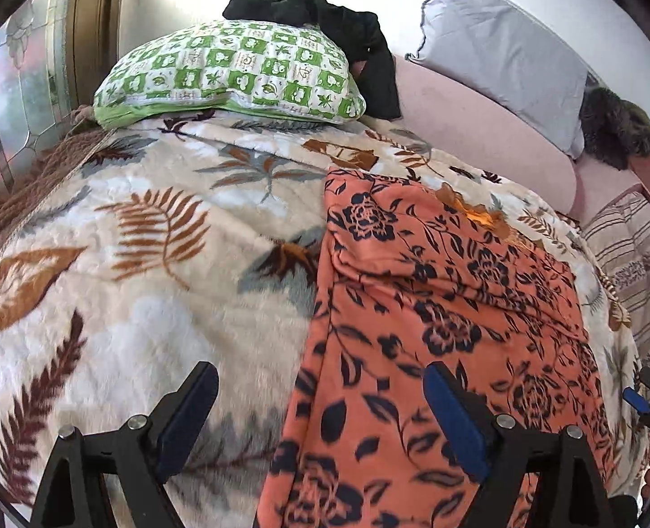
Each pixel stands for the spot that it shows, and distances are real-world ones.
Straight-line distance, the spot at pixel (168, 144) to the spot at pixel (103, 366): 35.9 cm.
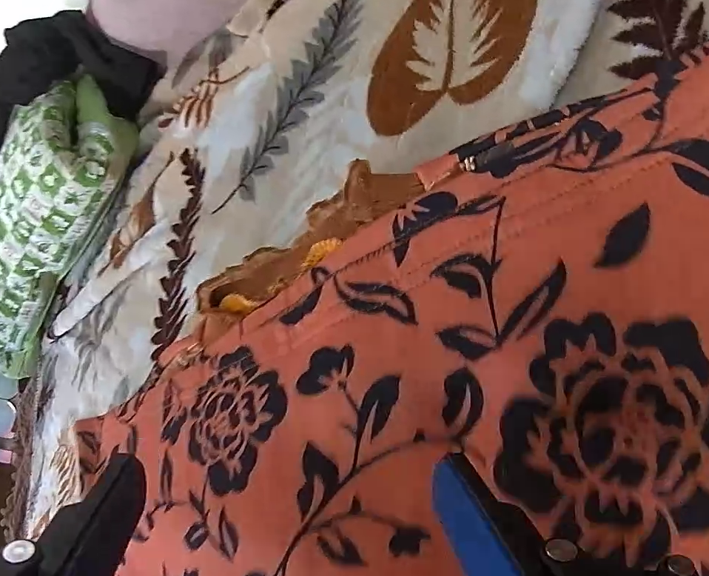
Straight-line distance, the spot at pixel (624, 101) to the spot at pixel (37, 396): 85.8 cm.
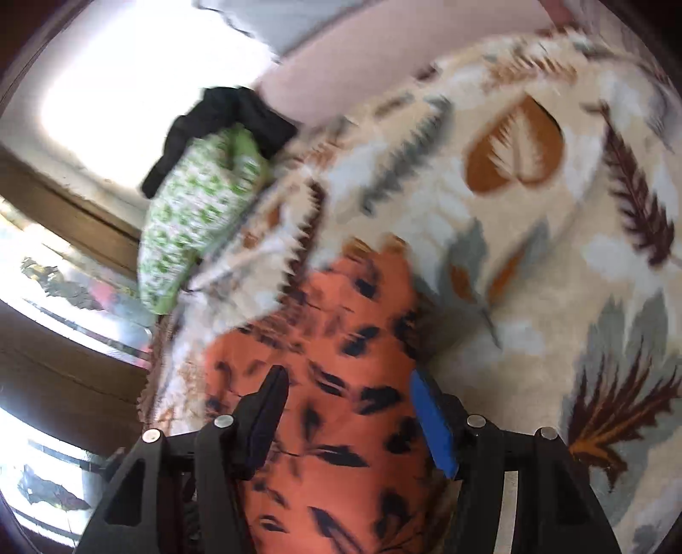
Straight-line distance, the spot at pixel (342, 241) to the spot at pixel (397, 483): 24.5 cm.
